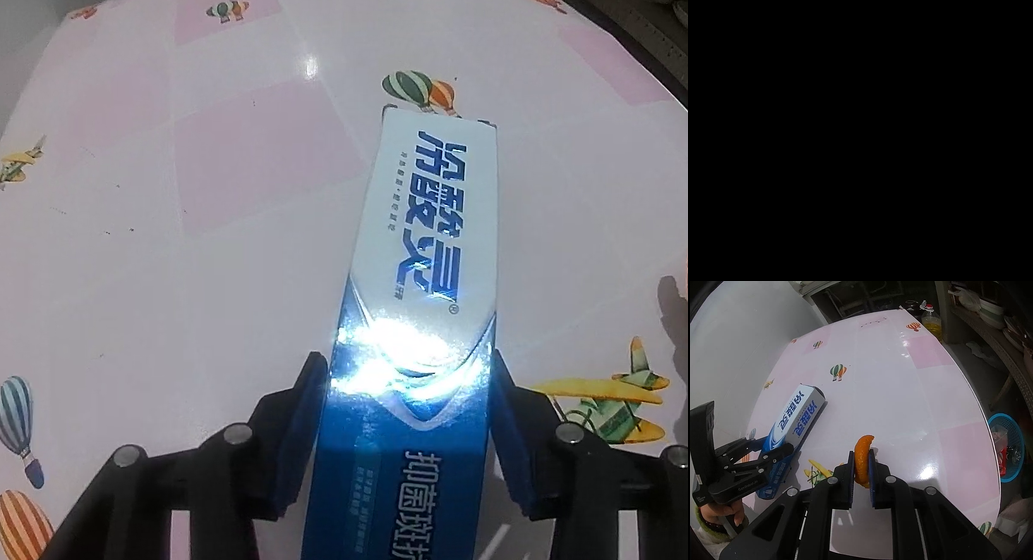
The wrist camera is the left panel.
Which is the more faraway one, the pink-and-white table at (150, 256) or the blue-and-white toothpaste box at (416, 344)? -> The pink-and-white table, by depth.
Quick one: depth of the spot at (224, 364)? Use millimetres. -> About 152 millimetres.
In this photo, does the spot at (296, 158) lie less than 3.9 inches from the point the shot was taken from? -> No.
